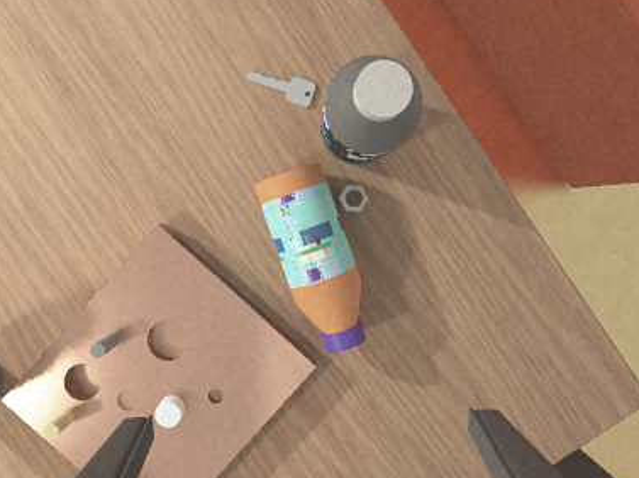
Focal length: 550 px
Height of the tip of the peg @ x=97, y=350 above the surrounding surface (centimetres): 2.7
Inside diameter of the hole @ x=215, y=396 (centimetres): 1.1
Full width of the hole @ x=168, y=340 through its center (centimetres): 3.1
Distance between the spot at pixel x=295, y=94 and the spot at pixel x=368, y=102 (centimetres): 13.7
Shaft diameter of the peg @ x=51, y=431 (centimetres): 1.1
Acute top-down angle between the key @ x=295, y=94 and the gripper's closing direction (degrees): 20
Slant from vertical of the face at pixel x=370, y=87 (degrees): 90
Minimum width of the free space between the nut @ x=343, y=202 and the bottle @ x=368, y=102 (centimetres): 1.6
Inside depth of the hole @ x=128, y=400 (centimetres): 0.3
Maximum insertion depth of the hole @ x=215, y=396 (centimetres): 0.8
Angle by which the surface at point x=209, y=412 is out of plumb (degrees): 89
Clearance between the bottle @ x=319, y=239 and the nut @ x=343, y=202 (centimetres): 0.9
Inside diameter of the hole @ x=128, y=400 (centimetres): 1.6
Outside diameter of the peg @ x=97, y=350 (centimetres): 1.0
